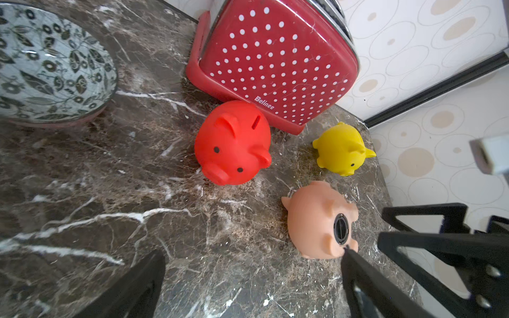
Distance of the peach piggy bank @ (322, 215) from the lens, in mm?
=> roughly 273 millimetres
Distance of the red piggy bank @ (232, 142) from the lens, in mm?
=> roughly 211 millimetres
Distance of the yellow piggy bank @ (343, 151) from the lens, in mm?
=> roughly 404 millimetres
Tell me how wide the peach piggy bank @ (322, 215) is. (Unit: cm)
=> roughly 12.2 centimetres
